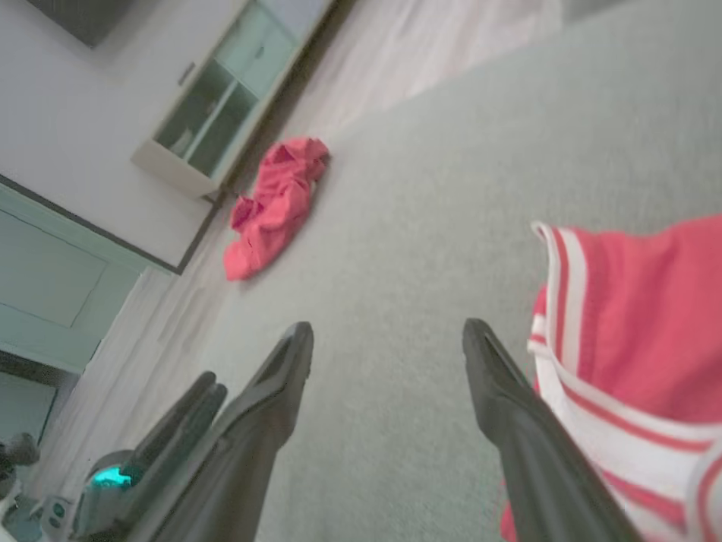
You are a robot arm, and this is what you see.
What distance separates pixel (366, 49) from the camera, in feet? 6.4
What distance separates pixel (45, 27) from the camera, in feet? 5.5
What distance separates pixel (91, 76) from the camera, in feet? 5.9
What distance separates pixel (168, 137) from the camera, in feet? 6.1
What distance separates pixel (603, 416) from the camera, in feet? 0.4
What distance separates pixel (580, 405) from the camera, in feet? 0.4
